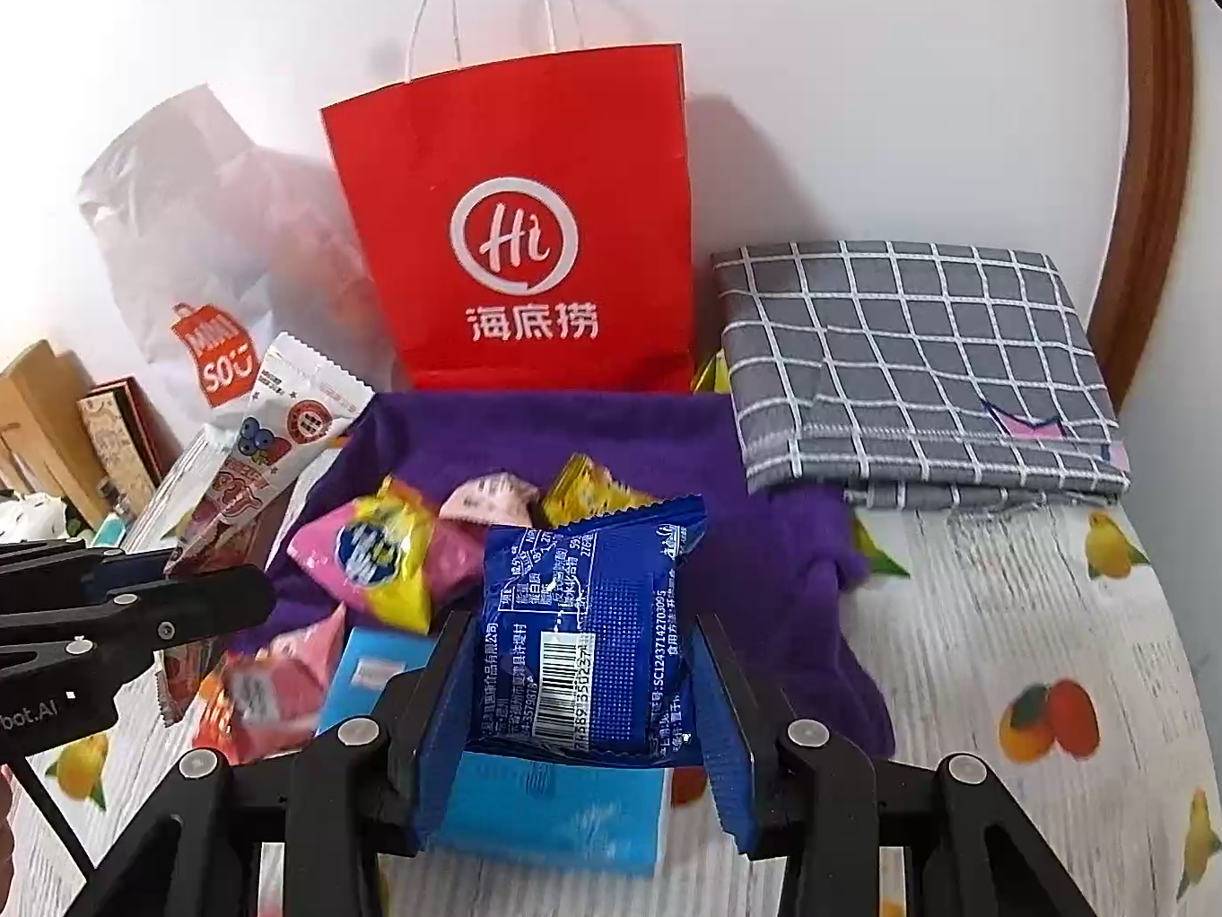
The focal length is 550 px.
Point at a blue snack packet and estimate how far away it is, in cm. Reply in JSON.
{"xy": [584, 670], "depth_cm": 10.8}
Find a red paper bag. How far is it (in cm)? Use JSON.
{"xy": [519, 196], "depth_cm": 30.7}
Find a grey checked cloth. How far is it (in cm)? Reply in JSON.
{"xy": [909, 375], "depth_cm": 34.1}
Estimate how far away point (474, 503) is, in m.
0.323
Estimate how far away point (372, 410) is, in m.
0.413
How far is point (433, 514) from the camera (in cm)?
30.4
